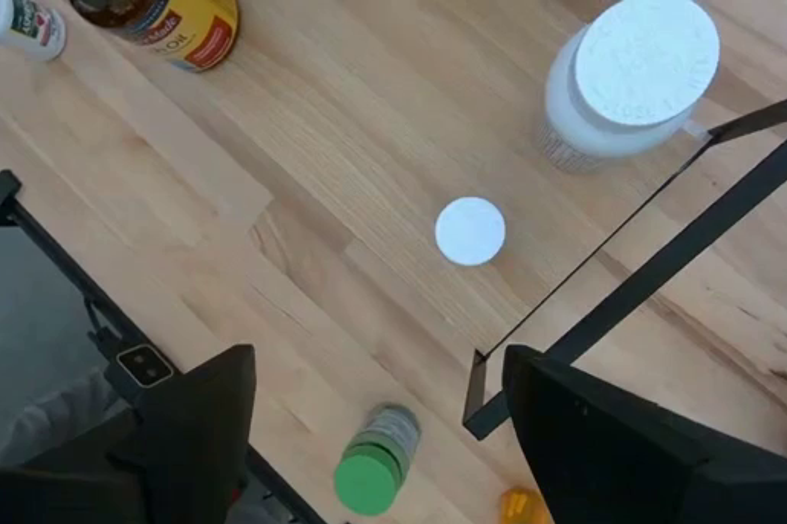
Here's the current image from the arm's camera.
the green cap @ (367, 471) offset from fingertips along pointing direction (cm) = 17.4
the large white cap @ (645, 61) offset left or right of the jaws (cm; use signs: + is left) = -11.1
the large white cap @ (645, 61) z-depth (cm) = 19.5
wrist frame vert delta from the gripper's centerline to the green cap @ (367, 471) (cm; use signs: + is down) = +18.5
